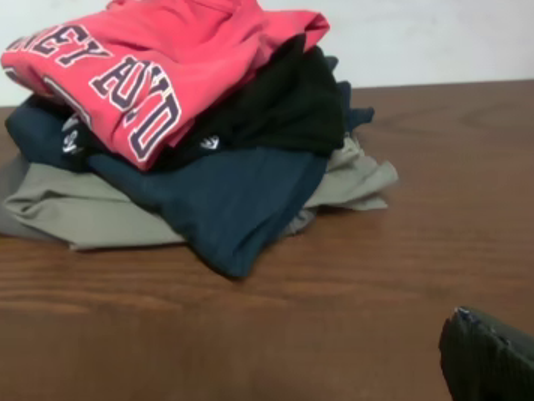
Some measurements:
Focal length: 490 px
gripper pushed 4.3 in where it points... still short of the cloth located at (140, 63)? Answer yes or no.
yes
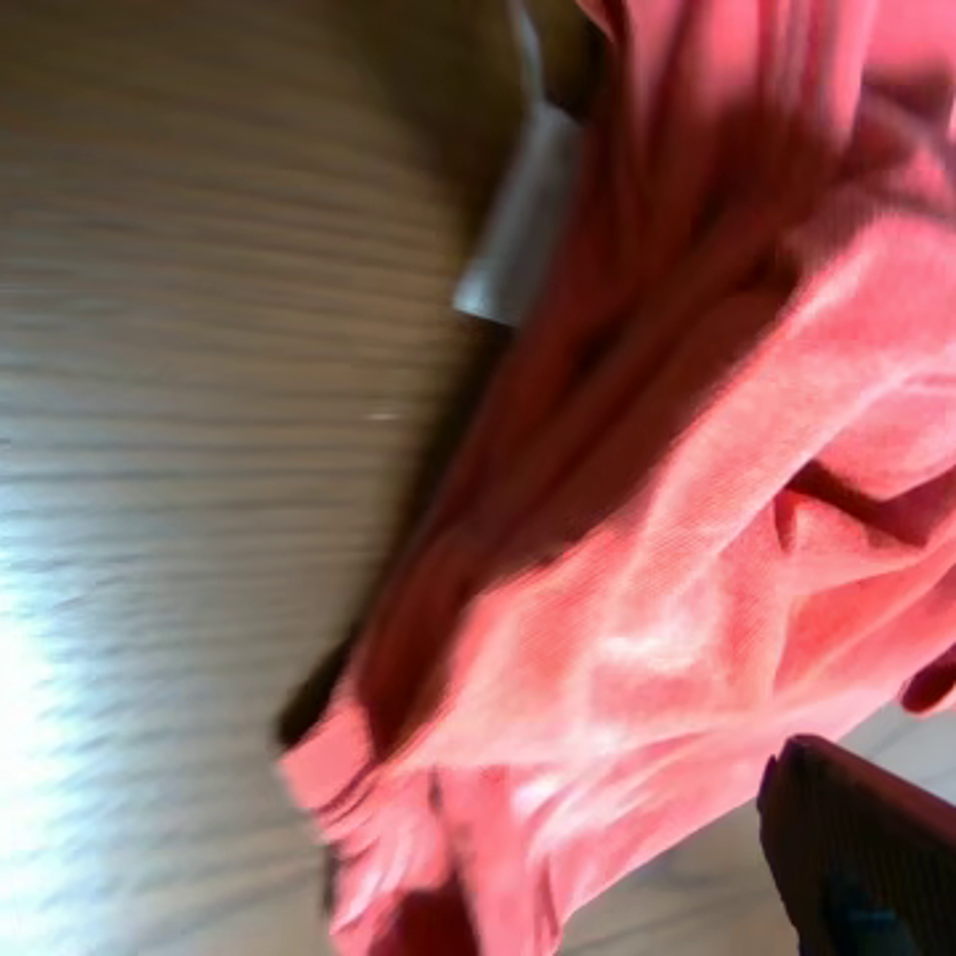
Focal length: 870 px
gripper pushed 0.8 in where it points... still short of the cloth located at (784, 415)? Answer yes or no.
yes
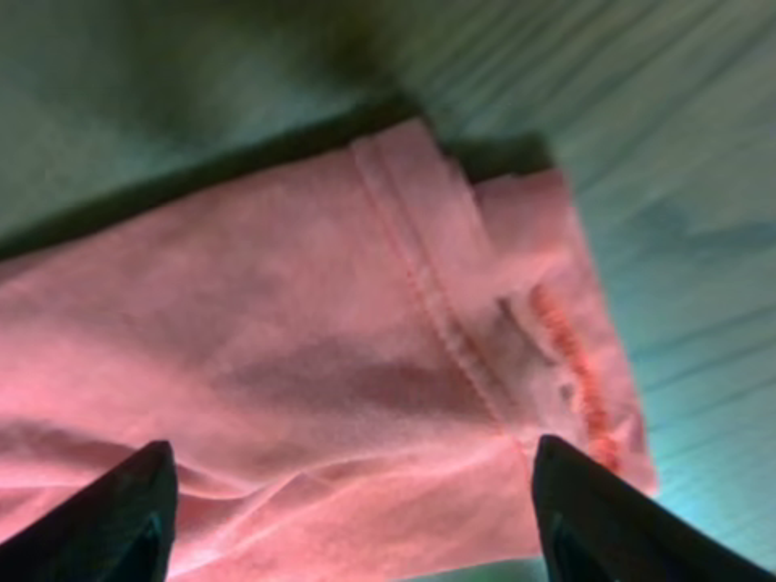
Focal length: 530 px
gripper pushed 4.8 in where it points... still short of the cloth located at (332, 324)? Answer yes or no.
no
